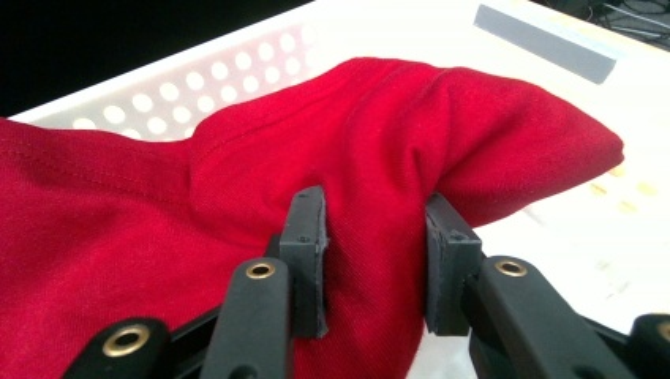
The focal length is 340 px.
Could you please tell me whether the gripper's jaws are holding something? Yes, the gripper's jaws are holding something between them.
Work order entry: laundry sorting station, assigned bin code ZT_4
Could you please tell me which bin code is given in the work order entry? Bin code ZT_4
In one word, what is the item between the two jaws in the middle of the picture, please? Cloth
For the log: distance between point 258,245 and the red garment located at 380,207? Approximately 6.3 centimetres
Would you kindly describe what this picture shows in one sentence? A black two-jawed gripper is pinching a piece of red cloth in front of a white, perforated plastic wall and a pale surface.
